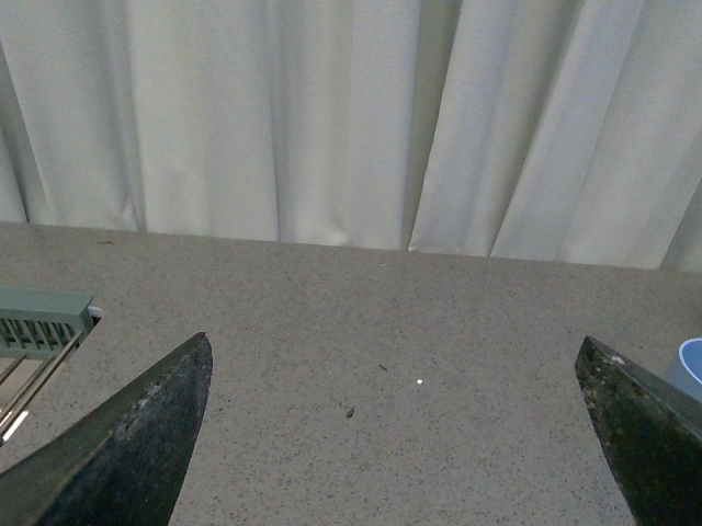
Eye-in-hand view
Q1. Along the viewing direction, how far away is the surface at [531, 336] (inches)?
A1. 20.6 in, roughly.

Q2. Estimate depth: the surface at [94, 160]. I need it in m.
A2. Its depth is about 0.625 m.

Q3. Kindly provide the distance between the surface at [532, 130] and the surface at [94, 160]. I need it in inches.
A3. My estimate is 24.2 in.

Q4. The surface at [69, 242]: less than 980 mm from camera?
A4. Yes.

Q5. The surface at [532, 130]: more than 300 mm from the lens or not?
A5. Yes.

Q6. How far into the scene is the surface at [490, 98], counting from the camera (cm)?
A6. I'd say 55.2 cm.

